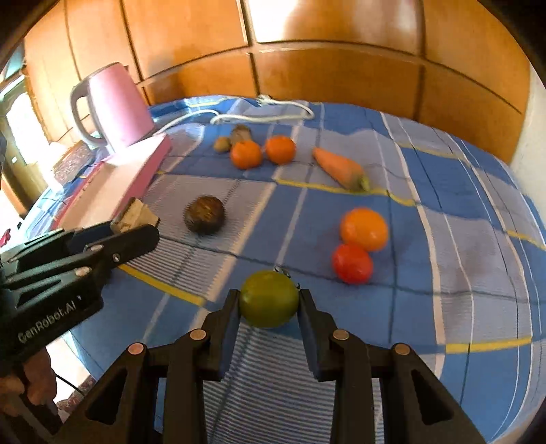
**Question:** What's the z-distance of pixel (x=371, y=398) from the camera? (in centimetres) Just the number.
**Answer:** 4.3

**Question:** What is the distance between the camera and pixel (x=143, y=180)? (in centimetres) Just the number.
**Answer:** 24.7

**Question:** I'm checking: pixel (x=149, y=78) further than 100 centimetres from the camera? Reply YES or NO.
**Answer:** NO.

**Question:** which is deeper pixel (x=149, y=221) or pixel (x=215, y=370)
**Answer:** pixel (x=149, y=221)

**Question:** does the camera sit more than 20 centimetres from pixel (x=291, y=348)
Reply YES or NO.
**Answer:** NO.

